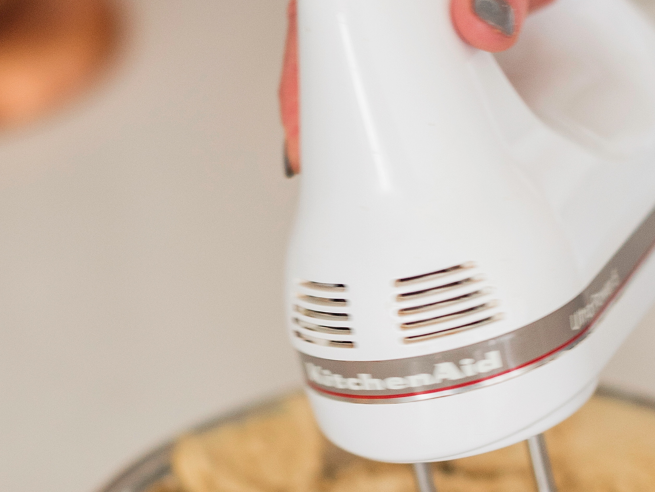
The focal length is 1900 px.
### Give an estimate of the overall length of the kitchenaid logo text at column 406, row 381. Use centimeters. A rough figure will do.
about 6 centimetres

